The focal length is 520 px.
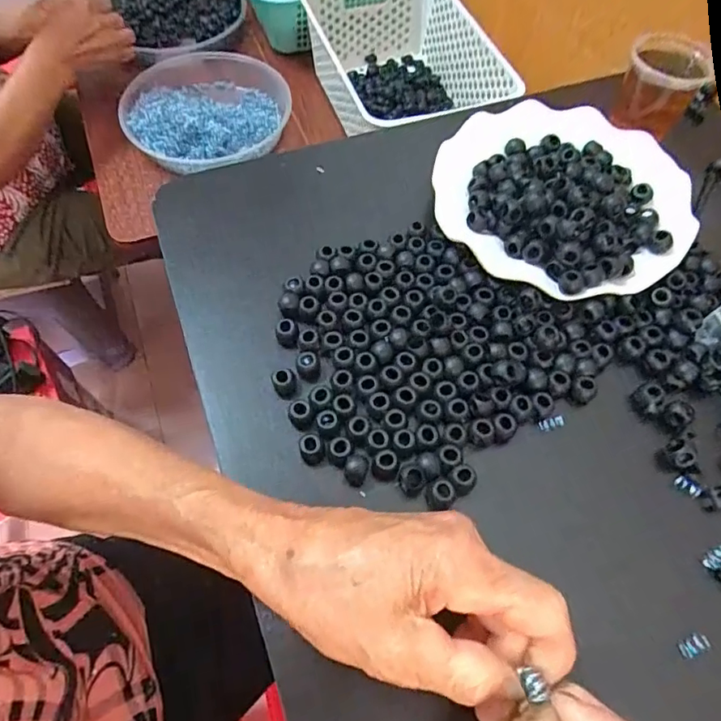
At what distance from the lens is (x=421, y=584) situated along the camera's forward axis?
192 mm

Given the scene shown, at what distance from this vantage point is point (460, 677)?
0.633 feet

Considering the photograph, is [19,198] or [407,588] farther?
[19,198]

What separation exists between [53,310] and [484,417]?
1069 mm

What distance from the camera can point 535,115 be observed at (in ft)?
1.348

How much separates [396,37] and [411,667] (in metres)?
0.869

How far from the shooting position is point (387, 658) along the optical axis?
0.189m

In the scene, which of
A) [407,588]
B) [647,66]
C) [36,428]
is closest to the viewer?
[407,588]

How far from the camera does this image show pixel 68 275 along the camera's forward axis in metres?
0.876

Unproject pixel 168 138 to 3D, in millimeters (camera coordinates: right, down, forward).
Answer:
(-256, -295, 691)

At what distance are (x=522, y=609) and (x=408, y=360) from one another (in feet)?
0.520

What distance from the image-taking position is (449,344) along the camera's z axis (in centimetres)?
32.4

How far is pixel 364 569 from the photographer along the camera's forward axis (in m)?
0.196

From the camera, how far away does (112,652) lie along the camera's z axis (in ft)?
1.103

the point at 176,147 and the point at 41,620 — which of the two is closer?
the point at 41,620

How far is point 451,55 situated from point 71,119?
658 millimetres

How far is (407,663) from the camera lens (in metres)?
0.188

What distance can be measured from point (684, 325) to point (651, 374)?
3.8 cm

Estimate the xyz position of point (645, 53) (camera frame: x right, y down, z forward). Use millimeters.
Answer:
(213, -230, 389)

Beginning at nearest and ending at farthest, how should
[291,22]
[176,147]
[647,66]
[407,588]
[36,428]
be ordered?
[407,588], [36,428], [647,66], [176,147], [291,22]

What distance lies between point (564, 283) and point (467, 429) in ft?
0.377

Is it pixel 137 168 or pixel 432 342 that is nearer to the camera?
pixel 432 342

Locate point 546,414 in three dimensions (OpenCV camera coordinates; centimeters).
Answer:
(11.0, 3.2, 30.6)
